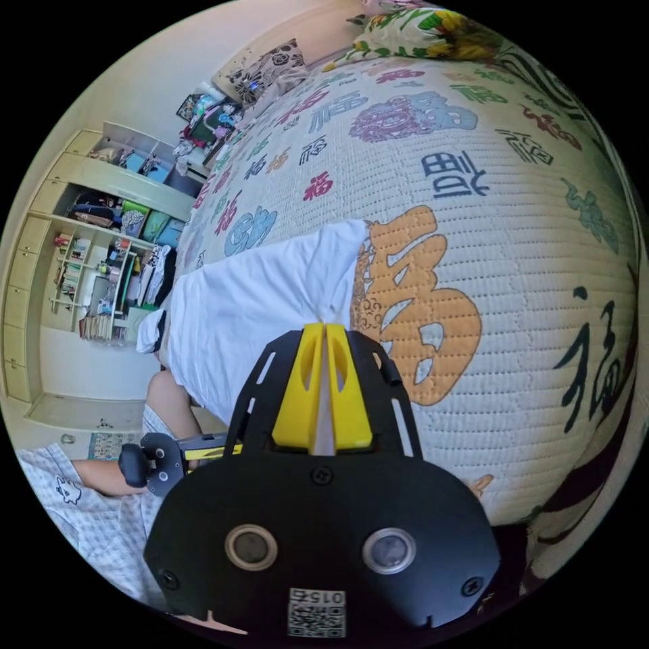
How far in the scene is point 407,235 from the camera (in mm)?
134

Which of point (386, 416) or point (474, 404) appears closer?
point (386, 416)

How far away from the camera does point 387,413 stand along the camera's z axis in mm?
66

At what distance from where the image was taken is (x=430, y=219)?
0.124m

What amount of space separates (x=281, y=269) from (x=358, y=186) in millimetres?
122

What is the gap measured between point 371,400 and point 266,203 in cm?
31.8

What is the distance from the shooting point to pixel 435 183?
12.1 cm

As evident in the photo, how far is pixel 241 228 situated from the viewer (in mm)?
293

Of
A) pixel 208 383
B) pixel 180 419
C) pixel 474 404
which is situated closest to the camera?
pixel 474 404

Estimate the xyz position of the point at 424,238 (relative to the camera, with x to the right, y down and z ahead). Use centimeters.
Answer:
(7.9, -7.0, 12.6)

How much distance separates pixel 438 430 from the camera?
103 mm

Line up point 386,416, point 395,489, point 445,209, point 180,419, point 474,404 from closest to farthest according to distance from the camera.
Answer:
point 395,489 → point 386,416 → point 474,404 → point 445,209 → point 180,419

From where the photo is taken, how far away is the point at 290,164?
9.61 inches

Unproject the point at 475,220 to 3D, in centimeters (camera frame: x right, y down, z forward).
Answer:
(11.7, -8.3, 10.3)

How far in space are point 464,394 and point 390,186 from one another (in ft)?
0.609

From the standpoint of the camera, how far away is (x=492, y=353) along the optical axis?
9.2cm

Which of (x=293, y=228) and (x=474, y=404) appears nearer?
(x=474, y=404)

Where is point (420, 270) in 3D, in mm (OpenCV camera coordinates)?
(72, -43, 126)

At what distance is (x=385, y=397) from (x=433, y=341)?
70 mm

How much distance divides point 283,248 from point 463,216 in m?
0.182

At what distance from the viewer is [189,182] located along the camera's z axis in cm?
159.0

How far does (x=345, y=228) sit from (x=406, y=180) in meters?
0.078

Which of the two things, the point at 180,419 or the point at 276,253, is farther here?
the point at 180,419
